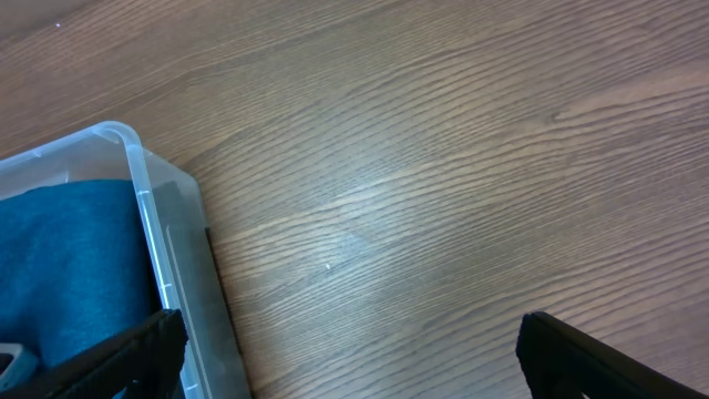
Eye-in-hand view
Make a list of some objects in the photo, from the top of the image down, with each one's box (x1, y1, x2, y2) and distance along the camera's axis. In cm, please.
- clear plastic bin: [0, 121, 249, 399], 34.1 cm
- blue cloth: [0, 181, 154, 367], 32.5 cm

